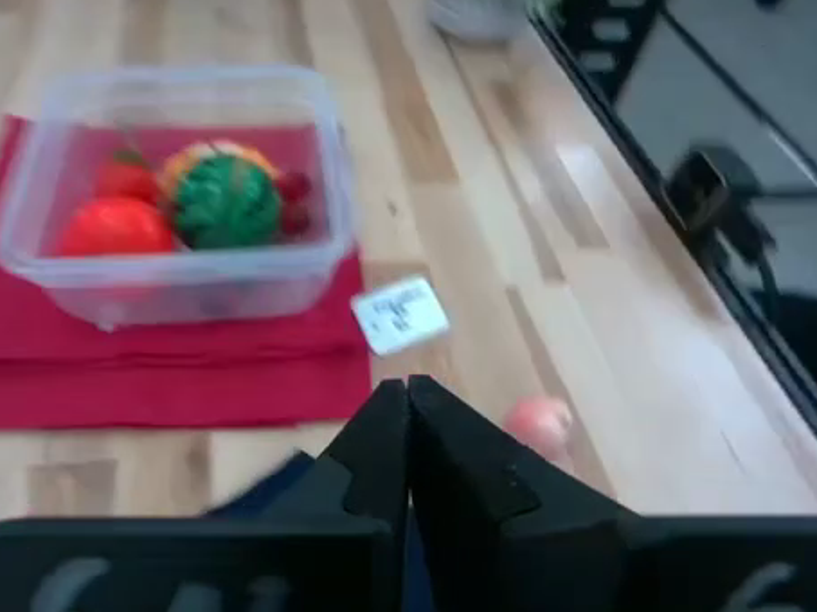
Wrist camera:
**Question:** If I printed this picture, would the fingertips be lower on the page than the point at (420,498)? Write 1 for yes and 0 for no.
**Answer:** 0

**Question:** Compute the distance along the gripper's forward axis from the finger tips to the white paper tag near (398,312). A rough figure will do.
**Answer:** roughly 222 millimetres

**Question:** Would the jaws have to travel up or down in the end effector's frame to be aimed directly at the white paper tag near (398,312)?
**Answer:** down

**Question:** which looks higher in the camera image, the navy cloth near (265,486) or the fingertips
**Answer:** the fingertips

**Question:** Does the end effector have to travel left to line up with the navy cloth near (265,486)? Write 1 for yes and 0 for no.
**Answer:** 1

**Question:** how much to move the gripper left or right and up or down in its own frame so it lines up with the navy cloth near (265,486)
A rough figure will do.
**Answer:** left 50 millimetres; down 119 millimetres

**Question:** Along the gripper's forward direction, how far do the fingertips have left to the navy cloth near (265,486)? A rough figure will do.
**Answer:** roughly 129 millimetres

